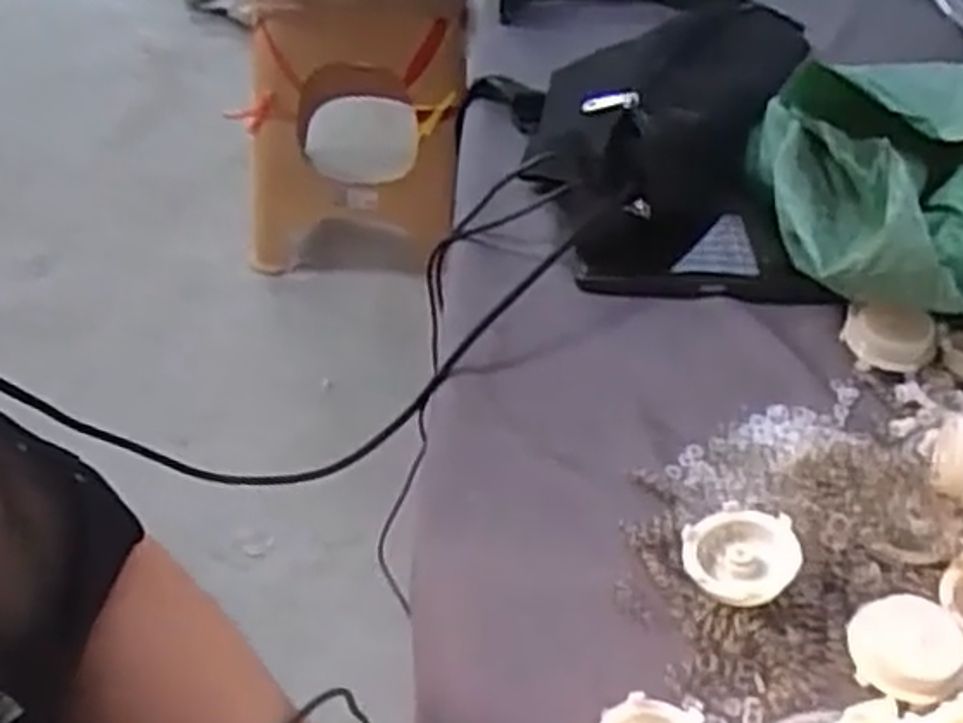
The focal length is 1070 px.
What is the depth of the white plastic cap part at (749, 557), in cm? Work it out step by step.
Endpoints: (681, 557), (803, 557)
Real span ≈ 6.0 cm
Span in pixels = 803 − 681 = 122 px
Distance from the camera = focal length × real span / span in pixels = 1070 × 6.0 / 122 = 52.6 cm
